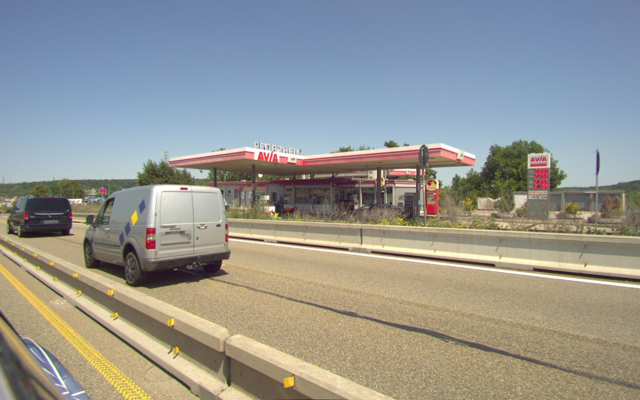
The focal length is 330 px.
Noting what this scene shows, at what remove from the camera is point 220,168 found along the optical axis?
105ft

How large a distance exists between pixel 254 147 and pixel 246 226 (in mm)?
19949

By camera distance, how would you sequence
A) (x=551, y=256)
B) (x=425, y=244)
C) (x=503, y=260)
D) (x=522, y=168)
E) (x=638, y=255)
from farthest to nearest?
1. (x=522, y=168)
2. (x=425, y=244)
3. (x=503, y=260)
4. (x=551, y=256)
5. (x=638, y=255)

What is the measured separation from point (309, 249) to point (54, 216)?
1222cm

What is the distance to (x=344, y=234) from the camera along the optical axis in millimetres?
10340

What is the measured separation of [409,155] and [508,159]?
38888 mm

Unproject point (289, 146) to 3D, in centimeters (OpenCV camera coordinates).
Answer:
(-232, -457, 2981)

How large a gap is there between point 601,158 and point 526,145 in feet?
173

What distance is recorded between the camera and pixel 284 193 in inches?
1654

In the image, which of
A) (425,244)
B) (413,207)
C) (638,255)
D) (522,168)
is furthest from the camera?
(522,168)

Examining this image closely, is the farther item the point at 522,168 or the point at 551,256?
the point at 522,168

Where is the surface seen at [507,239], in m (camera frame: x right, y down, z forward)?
(4.29, 0.89, 7.42)

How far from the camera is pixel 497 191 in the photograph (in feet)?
166

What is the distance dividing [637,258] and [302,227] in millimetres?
8362

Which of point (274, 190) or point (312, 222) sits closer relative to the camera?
point (312, 222)

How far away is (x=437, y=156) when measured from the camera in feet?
70.3

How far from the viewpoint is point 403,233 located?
29.8 feet

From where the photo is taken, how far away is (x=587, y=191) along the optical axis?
42124mm

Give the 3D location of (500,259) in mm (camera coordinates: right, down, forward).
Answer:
(4185, 1324, 7485)

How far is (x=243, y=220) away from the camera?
6.08 metres

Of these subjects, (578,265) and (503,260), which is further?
(503,260)

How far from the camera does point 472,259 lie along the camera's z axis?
7798 millimetres

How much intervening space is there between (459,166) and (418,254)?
68.8 ft
